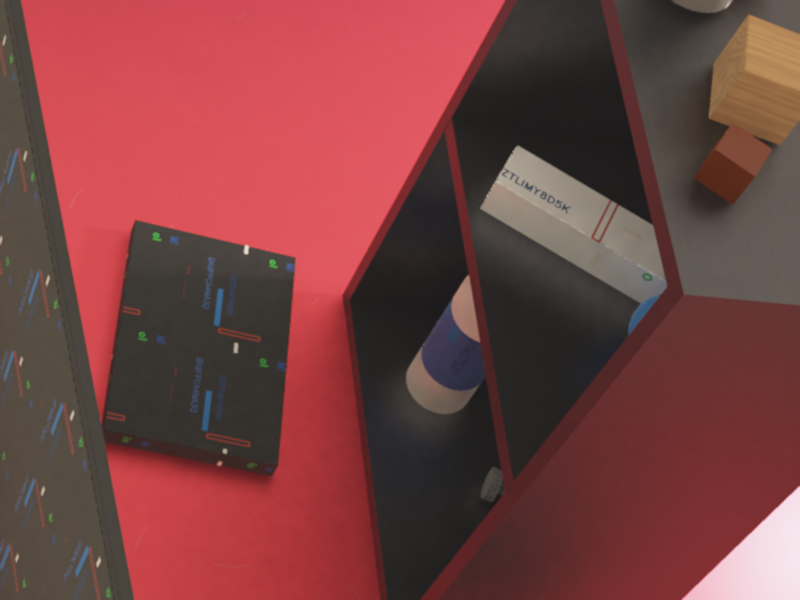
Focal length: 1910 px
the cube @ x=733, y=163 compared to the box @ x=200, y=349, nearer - The cube.
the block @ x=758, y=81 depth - 118 cm.
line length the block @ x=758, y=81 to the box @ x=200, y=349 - 62 cm.
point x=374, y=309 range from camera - 171 cm.
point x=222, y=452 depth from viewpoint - 157 cm.
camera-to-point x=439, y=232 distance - 163 cm.
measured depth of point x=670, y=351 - 117 cm.
